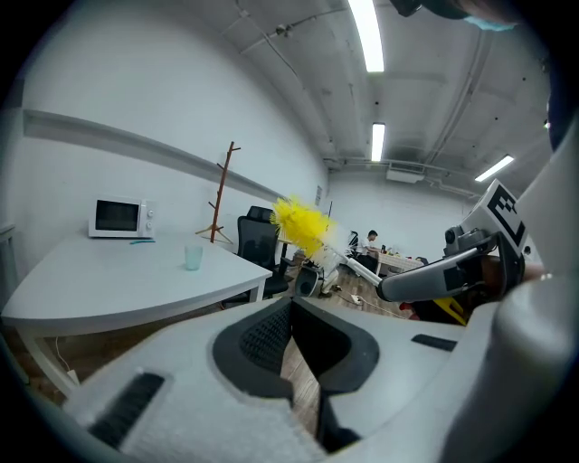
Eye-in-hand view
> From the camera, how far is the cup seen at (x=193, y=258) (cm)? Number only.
47
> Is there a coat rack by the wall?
Yes, a wooden coat rack stands by the wall.
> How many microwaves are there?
There is one microwave.
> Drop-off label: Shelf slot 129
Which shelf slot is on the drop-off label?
The label says shelf slot 129.
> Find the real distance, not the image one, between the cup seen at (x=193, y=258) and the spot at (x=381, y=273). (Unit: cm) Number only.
359
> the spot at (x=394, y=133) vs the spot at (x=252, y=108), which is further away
spot at (x=394, y=133)
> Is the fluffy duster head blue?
No, it's yellow.
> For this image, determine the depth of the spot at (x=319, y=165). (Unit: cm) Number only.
344
